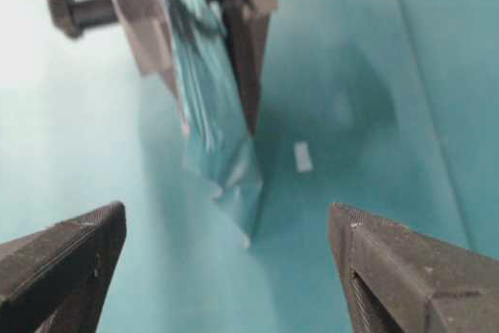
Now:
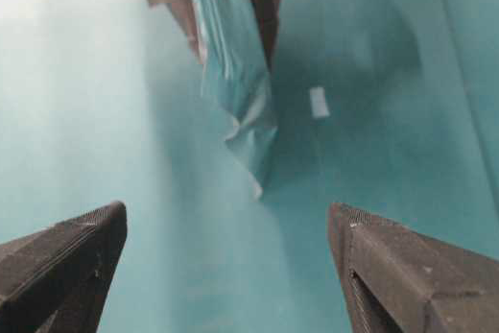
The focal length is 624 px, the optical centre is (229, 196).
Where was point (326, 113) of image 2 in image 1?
[310, 167]
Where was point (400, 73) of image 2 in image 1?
[377, 127]
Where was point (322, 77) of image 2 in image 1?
[306, 132]
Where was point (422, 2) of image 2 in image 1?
[396, 61]
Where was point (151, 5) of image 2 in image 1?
[143, 75]
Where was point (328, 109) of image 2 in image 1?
[312, 163]
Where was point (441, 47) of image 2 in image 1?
[415, 102]
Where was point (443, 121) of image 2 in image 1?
[419, 171]
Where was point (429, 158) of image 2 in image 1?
[407, 206]
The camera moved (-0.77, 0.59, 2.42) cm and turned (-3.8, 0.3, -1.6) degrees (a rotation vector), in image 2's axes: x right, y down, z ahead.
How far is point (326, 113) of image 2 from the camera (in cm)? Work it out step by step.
In image 1: (310, 167)
Lens distortion: small
Without the rotation = (310, 167) rotated by (3.8, -0.3, 1.6) degrees = (308, 128)
Disparity in x = 308 - 326 = -18 px
Pixels from centre = 308 - 229 = 79 px
Depth = (focal length * move right - pixels from centre * move ahead) / disparity = (624 * (-0.77) - 79 * 2.42) / (-18) = (-480.48 - 191.18) / (-18) = -671.66 / (-18) = 37.3 cm
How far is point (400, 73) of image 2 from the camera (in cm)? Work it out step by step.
In image 1: (377, 127)
Lens distortion: small
Without the rotation = (377, 127) rotated by (3.8, -0.3, 1.6) degrees = (377, 89)
Disparity in x = 377 - 400 = -23 px
Pixels from centre = 377 - 229 = 148 px
Depth = (focal length * move right - pixels from centre * move ahead) / disparity = (624 * (-0.77) - 148 * 2.42) / (-23) = (-480.48 - 358.16) / (-23) = -838.64 / (-23) = 36.5 cm
